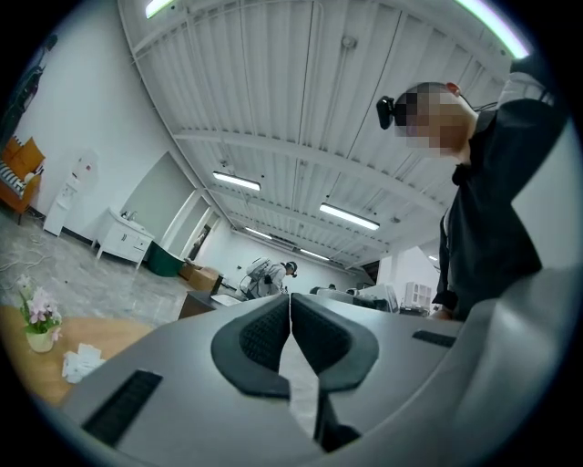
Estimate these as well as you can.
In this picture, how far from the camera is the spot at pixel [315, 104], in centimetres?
approximately 124.3 centimetres
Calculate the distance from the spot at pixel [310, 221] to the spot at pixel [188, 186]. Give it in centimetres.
approximately 361.1 centimetres
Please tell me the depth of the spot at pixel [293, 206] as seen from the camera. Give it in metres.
approximately 3.446 metres
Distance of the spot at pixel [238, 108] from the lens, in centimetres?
approximately 153.7 centimetres
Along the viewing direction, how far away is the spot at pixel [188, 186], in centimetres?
approximately 335.6 centimetres
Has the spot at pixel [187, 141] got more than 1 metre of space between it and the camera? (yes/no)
yes
